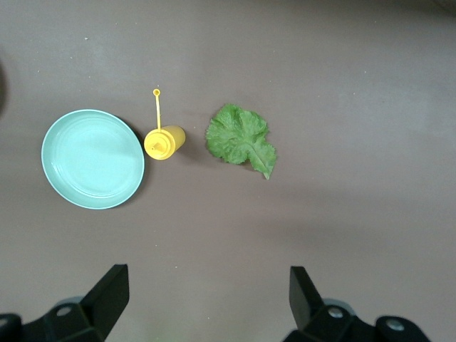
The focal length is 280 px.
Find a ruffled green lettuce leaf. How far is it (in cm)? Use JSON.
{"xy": [241, 139], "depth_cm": 53.4}
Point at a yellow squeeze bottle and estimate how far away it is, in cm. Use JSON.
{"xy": [164, 141], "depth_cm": 40.1}
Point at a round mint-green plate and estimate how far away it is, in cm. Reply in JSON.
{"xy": [93, 159], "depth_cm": 55.4}
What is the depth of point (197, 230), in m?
0.595
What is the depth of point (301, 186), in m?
0.578
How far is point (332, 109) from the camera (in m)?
0.547
